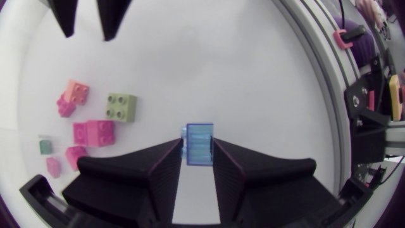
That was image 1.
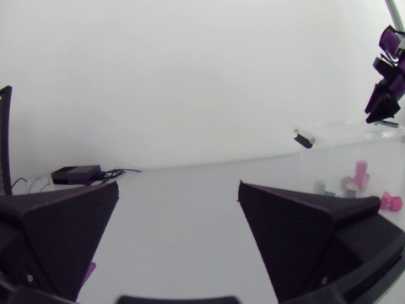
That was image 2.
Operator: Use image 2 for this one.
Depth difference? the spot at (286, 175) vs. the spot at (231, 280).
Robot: 0.353 m
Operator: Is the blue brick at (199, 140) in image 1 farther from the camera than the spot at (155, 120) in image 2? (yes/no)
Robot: No
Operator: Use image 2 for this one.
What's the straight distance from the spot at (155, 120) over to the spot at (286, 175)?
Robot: 0.550 m
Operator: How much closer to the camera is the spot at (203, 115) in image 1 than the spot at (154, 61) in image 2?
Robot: 0.553 m
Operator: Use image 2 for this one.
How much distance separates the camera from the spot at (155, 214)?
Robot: 0.467 m
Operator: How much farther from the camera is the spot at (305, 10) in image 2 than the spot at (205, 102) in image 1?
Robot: 0.466 m
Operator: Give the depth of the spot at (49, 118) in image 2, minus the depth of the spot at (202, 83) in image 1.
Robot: 0.614 m
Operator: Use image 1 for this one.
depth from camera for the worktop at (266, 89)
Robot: 0.151 m
